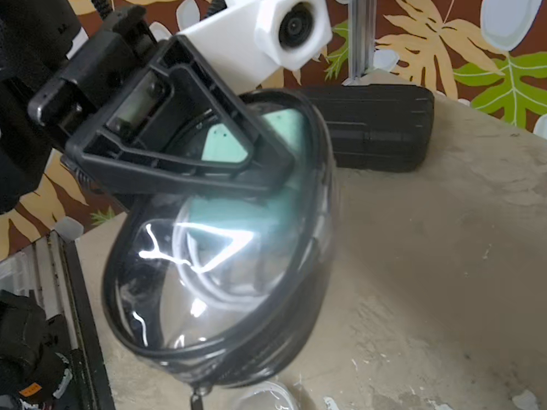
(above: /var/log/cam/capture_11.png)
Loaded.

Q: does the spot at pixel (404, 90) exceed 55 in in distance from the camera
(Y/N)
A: N.
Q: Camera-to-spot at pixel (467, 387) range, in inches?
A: Approximately 15.6 in.
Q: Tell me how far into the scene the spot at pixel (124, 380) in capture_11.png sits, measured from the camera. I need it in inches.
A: Approximately 17.4 in.
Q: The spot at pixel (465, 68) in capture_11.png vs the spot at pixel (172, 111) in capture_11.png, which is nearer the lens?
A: The spot at pixel (172, 111) in capture_11.png.
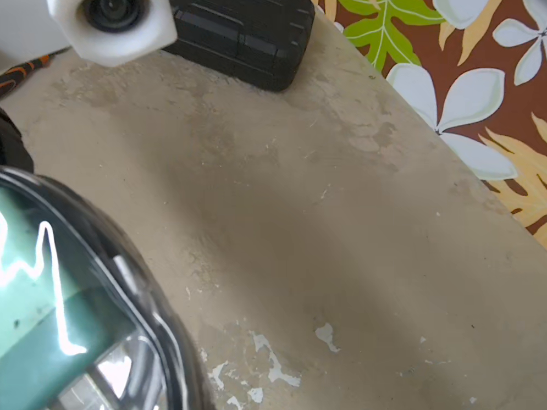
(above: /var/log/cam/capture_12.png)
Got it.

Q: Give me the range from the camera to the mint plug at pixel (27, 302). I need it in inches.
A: Approximately 2.9 in.
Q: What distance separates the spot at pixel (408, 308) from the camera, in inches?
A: Approximately 17.7 in.
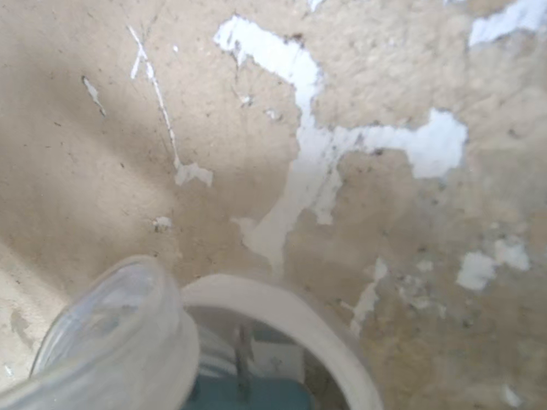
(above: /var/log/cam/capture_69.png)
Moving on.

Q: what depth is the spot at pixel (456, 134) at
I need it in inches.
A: Approximately 3.5 in.
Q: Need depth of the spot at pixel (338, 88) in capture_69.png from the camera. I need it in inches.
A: Approximately 3.9 in.
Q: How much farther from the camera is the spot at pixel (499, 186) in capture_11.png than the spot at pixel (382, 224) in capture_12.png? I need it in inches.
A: 3.1 in.
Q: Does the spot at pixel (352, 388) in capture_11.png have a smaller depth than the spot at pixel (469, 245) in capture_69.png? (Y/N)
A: N.
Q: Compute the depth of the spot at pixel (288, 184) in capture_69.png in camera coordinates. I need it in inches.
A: Approximately 4.2 in.
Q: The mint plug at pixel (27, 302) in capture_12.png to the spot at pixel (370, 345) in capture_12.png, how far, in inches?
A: Approximately 15.6 in.
